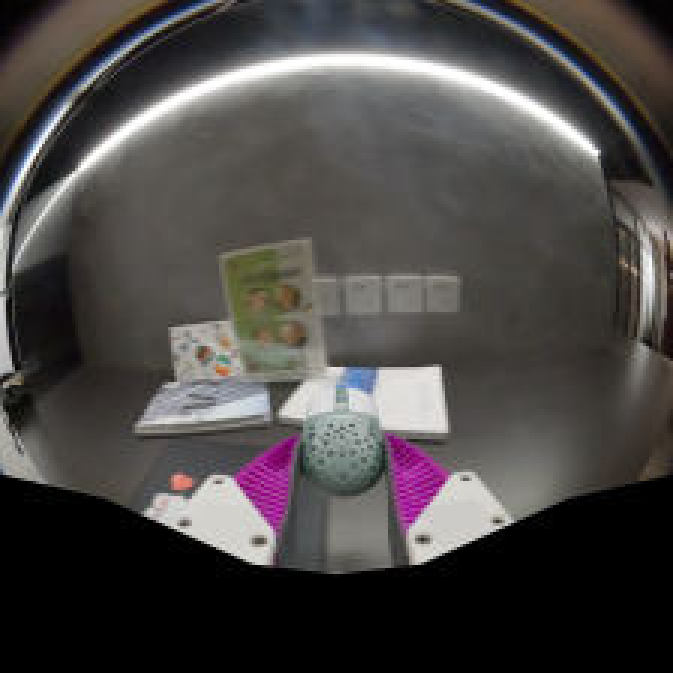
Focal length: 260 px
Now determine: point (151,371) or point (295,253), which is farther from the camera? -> Point (151,371) is farther.
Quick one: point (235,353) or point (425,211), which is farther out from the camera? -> The more distant is point (235,353).
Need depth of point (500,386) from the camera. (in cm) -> About 53.6 centimeters from the camera.
